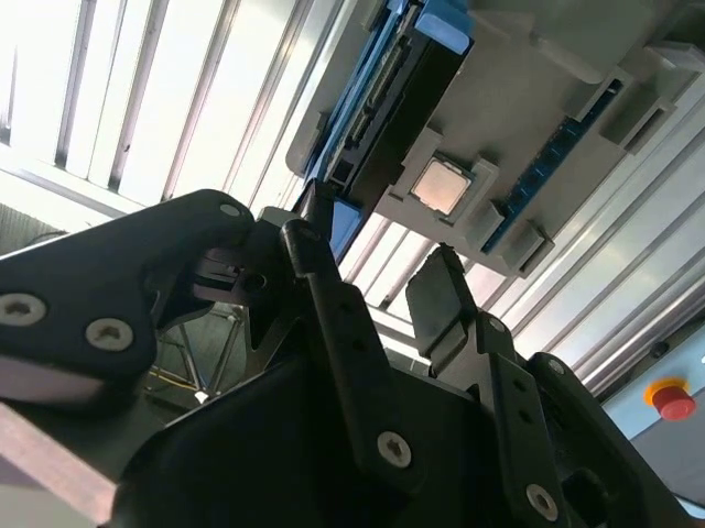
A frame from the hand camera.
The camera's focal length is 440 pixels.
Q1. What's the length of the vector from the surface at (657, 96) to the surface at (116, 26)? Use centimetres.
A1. About 34.2 cm.

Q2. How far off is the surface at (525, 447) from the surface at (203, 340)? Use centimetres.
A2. Roughly 148.2 cm in a straight line.

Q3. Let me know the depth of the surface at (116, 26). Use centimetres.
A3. It's 27.9 cm away.

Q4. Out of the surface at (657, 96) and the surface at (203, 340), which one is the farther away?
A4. The surface at (203, 340), I'd say.

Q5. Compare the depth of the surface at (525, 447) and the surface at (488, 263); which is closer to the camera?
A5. The surface at (525, 447) is nearer.

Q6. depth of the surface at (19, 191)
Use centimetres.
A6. It's roughly 33.8 cm from the lens.

